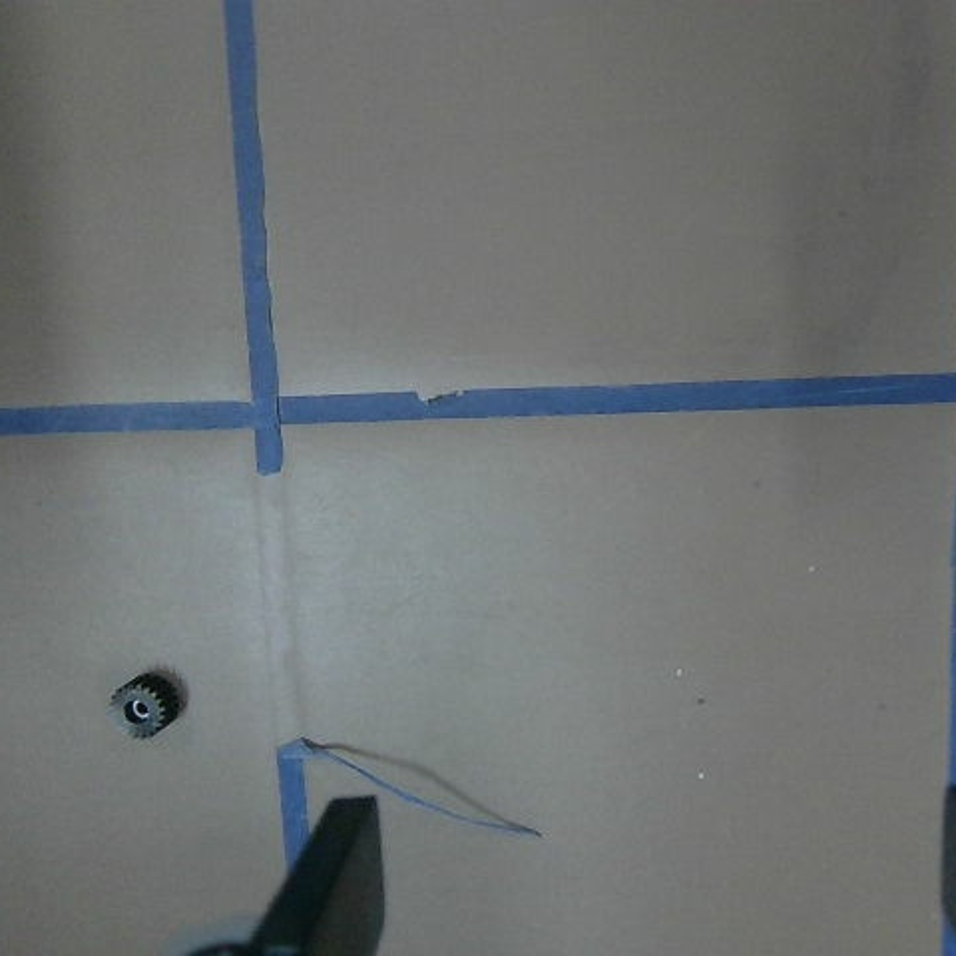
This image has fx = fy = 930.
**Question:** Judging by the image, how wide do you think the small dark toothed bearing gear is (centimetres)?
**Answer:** 2.4 cm

